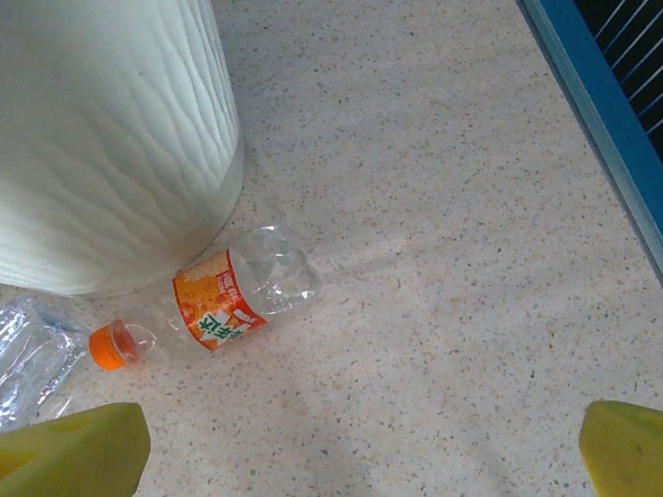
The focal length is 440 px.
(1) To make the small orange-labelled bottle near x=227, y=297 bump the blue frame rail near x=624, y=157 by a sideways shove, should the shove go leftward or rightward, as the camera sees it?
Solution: rightward
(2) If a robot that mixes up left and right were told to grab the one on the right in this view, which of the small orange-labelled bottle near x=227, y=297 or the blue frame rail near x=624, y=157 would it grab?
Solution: the small orange-labelled bottle
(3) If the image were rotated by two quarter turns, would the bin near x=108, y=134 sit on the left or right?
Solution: right
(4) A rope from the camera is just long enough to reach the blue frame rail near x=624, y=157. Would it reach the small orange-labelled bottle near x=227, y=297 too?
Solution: yes
